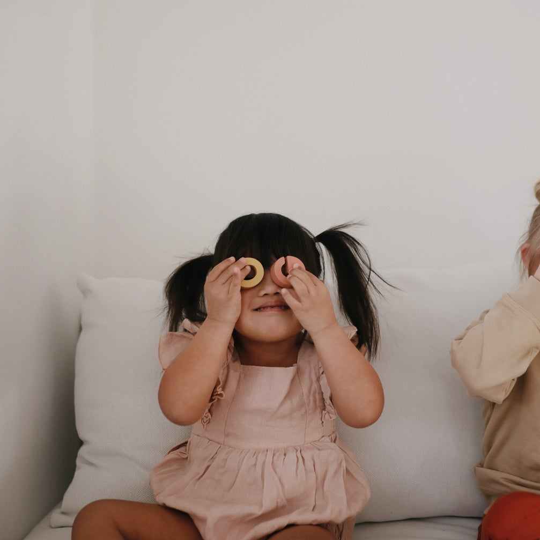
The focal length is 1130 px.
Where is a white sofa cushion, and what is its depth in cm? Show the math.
Pixel: (117, 393)
Endpoints: (110, 495), (126, 279)
Span in pixels = sqrt((126 - 110)**2 + (495 - 279)**2) = 217 px
Real span ~ 32.8 cm
Distance from the camera = focal length * real span / span in pixels = 1130 * 32.8 / 217 = 170.8 cm
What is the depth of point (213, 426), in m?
1.627
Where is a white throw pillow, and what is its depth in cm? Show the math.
Pixel: (387, 451)
Endpoints: (78, 400), (476, 400)
Span in pixels = 476 - 78 = 398 px
Real span ~ 61.4 cm
Distance from the camera = focal length * real span / span in pixels = 1130 * 61.4 / 398 = 174.3 cm
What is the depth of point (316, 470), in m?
1.603
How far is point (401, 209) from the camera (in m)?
2.083
